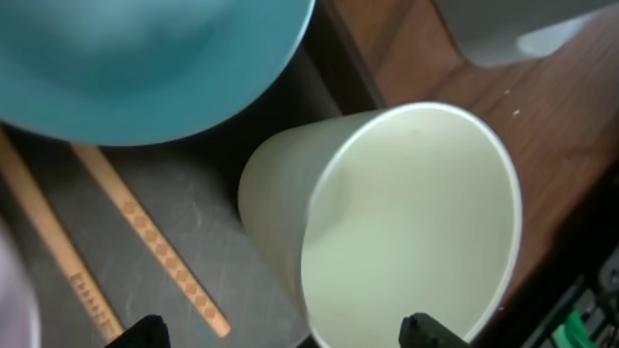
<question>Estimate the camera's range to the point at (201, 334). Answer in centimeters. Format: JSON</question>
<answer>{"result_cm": 18}</answer>
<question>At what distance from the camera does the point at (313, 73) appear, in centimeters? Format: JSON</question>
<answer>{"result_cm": 18}</answer>
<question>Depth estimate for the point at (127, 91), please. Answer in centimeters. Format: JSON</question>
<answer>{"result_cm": 15}</answer>
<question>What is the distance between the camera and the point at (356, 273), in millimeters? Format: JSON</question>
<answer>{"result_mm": 166}</answer>
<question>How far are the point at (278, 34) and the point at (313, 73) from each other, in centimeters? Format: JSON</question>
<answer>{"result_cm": 5}</answer>
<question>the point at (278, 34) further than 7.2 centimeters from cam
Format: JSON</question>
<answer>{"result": true}</answer>
